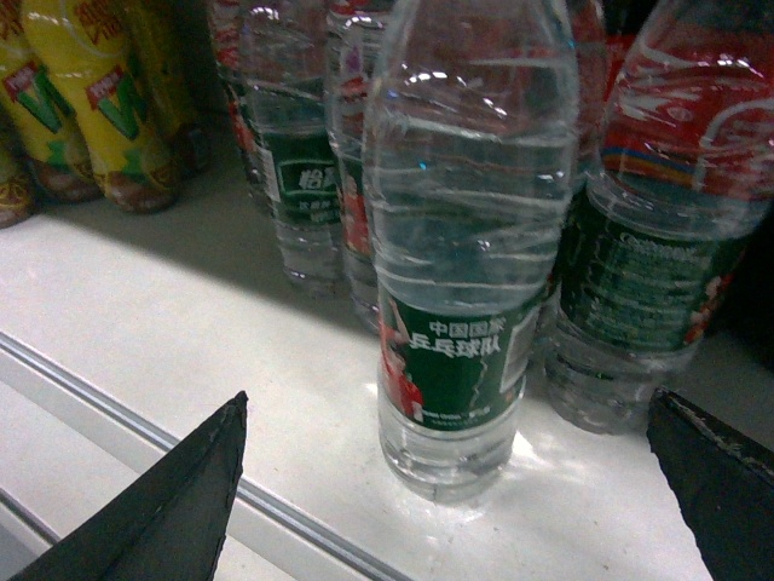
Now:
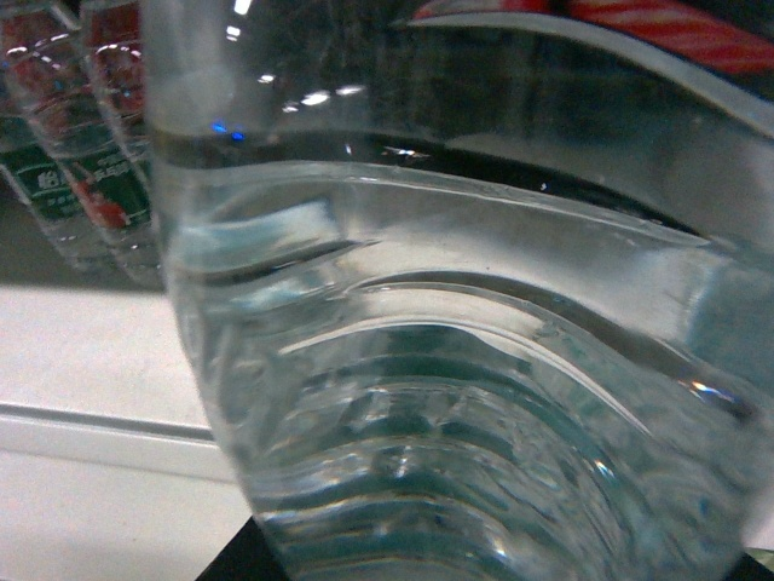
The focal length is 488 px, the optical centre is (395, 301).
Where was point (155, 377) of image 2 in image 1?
[383, 475]
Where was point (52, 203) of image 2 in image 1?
[304, 208]
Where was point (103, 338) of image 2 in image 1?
[316, 388]
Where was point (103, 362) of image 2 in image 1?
[315, 426]
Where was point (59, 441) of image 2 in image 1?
[244, 519]
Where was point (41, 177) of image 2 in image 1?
[305, 174]
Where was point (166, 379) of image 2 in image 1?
[398, 485]
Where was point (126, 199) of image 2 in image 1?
hidden
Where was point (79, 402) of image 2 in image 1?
[282, 479]
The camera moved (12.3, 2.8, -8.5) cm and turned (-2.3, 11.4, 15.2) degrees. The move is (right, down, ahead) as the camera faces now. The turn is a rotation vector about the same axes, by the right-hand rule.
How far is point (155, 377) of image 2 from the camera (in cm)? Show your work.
Match in image 1: (383, 475)
Lens distortion: small
With the camera's turn undone = (383, 475) rotated by (2.3, -11.4, -15.2) degrees = (330, 466)
Shift in x = 330 − 155 = 175 px
Pixels from centre = 330 − 395 = -65 px
Depth = (focal length × move right − pixels from centre × move ahead) / shift = (488 × 12.3 − (-65) × (-8.5)) / 175 = (6002.4 − 552.5) / 175 = 5449.9 / 175 = 31.1 cm
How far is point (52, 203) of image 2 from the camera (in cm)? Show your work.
Match in image 1: (304, 208)
Lens distortion: small
With the camera's turn undone = (304, 208) rotated by (2.3, -11.4, -15.2) degrees = (172, 224)
Shift in x = 172 − 52 = 120 px
Pixels from centre = 172 − 395 = -223 px
Depth = (focal length × move right − pixels from centre × move ahead) / shift = (488 × 12.3 − (-223) × (-8.5)) / 120 = (6002.4 − 1895.5) / 120 = 4106.9 / 120 = 34.2 cm
